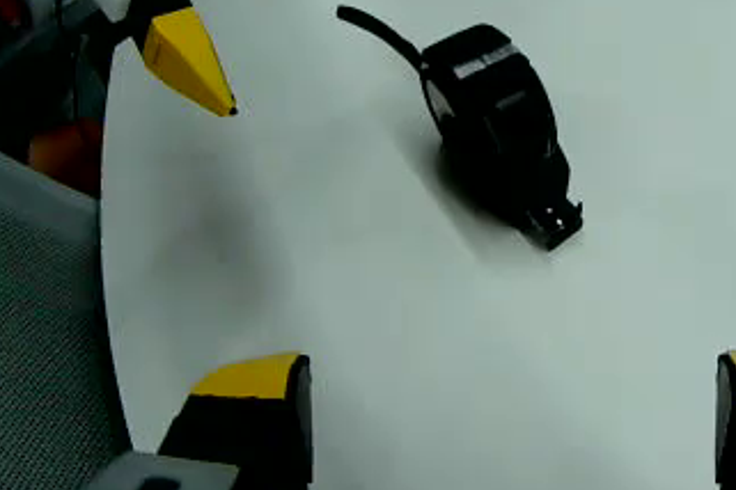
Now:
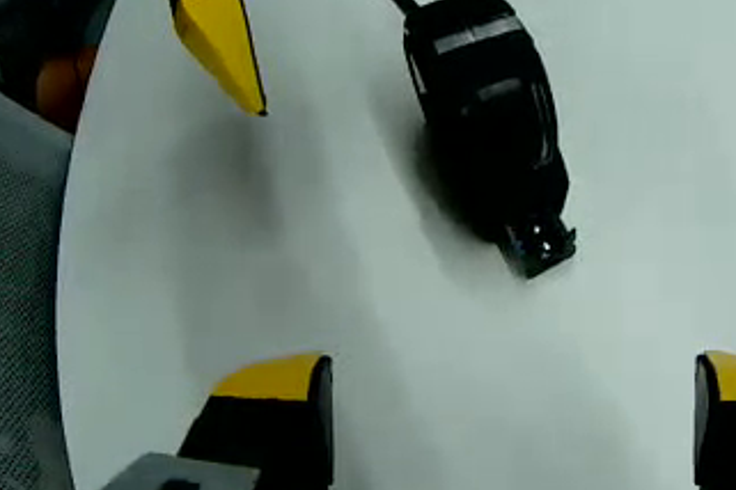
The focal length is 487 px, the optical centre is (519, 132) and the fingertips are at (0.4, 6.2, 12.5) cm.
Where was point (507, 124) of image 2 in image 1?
[517, 129]
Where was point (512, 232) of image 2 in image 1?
[531, 215]
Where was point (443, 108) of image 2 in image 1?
[461, 123]
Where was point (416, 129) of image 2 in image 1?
[431, 147]
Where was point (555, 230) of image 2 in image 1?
[564, 208]
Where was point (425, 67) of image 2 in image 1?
[448, 91]
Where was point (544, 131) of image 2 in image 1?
[547, 130]
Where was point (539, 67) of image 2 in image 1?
[536, 80]
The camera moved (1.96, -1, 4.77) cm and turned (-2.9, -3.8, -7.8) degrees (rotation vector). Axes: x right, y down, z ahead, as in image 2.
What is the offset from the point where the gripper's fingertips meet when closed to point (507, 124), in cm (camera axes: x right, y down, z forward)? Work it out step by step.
In image 1: (517, 129)
Lens distortion: small
Without the rotation = (517, 129) rotated by (2.9, 3.8, 7.8) degrees = (551, 106)
Shift in x = 551 − 507 = 44 px
Pixels from centre = 551 − 519 = 32 px
Depth = (focal length × move right − pixels from centre × move ahead) ÷ shift = (487 × 1.96 − 32 × 4.77) ÷ 44 = (954.52 − 152.64) ÷ 44 = 801.88 ÷ 44 = 18.2 cm
Right of the camera = (x − centre x) × depth ÷ focal length = (507 − 519) × 18.2 ÷ 487 = -0.4 cm
Down from the camera = (y − centre y) × depth ÷ focal length = (124 − 132) × 18.2 ÷ 487 = -0.3 cm
Offset = (right, down, depth) − fingertips = (-0.4, -0.3, 18.2) − (0.4, 6.2, 12.5) = (-0.8, -6.5, 5.7) cm
Between the fingers? no
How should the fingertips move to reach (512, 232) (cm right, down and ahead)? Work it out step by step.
In image 1: (531, 215)
Lens distortion: small
Without the rotation = (531, 215) rotated by (2.9, 3.8, 7.8) degrees = (553, 193)
Shift in x = 553 − 512 = 41 px
Pixels from centre = 553 − 519 = 34 px
Depth = (focal length × move right − pixels from centre × move ahead) ÷ shift = (487 × 1.96 − 34 × 4.77) ÷ 41 = (954.52 − 162.18) ÷ 41 = 792.34 ÷ 41 = 19.3 cm
Right of the camera = (x − centre x) × depth ÷ focal length = (512 − 519) × 19.3 ÷ 487 = -0.3 cm
Down from the camera = (y − centre y) × depth ÷ focal length = (232 − 132) × 19.3 ÷ 487 = 4.0 cm
Offset = (right, down, depth) − fingertips = (-0.3, 4.0, 19.3) − (0.4, 6.2, 12.5) = (-0.7, -2.2, 6.8) cm
Between the fingers? no
